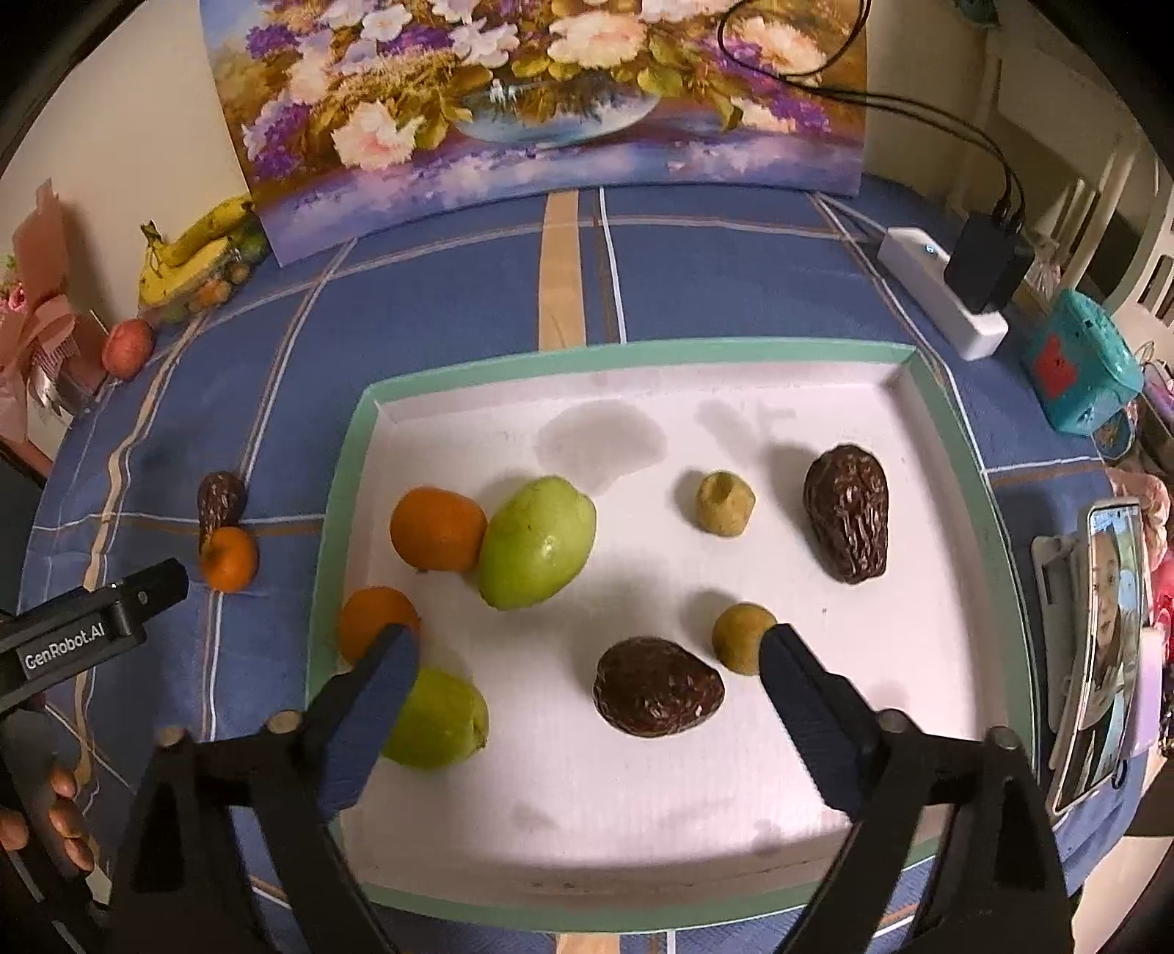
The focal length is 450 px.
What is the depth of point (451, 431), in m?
0.216
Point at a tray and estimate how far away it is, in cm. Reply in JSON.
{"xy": [569, 826], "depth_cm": 13.6}
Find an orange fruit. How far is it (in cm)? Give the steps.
Position in the image: (438, 528)
Edges: (426, 569), (447, 490)
Apparent size = sqrt((447 - 426)**2 + (569 - 490)**2) = 82 px
Real size ~ 3.2 cm
Distance = focal length * real size / apparent size = 450 * 3.2 / 82 = 17.6 cm
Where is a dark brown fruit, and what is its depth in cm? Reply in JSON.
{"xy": [654, 690], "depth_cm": 13.2}
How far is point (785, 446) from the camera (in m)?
0.194
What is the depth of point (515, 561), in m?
0.152
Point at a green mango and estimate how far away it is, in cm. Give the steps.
Position in the image: (540, 538)
Edges: (482, 597), (584, 495)
Apparent size = sqrt((584 - 482)**2 + (597 - 495)**2) = 144 px
Real size ~ 5.2 cm
Distance = focal length * real size / apparent size = 450 * 5.2 / 144 = 16.2 cm
